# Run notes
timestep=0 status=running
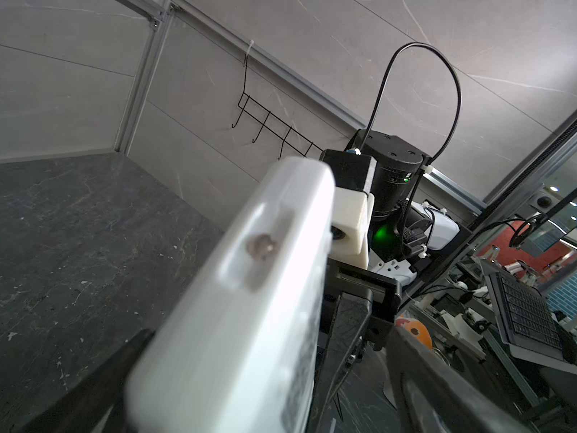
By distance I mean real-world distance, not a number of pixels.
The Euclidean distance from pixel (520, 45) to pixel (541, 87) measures 0.100 m.
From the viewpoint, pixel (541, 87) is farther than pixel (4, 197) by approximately 0.132 m.
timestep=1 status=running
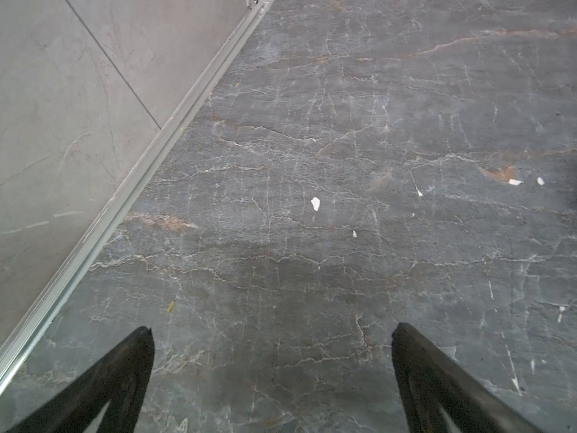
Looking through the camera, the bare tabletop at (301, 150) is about 0.207 m away.
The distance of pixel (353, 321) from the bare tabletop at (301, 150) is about 0.129 m.
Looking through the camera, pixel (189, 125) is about 0.242 m away.
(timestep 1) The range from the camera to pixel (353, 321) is 0.148 m.
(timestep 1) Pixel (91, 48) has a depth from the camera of 0.211 m.
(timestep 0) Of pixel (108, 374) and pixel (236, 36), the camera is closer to pixel (108, 374).
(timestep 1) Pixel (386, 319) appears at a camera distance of 0.147 m.
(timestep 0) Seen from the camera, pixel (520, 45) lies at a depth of 0.555 m.
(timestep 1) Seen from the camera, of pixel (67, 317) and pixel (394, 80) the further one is pixel (394, 80).
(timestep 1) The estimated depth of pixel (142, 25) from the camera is 0.247 m.
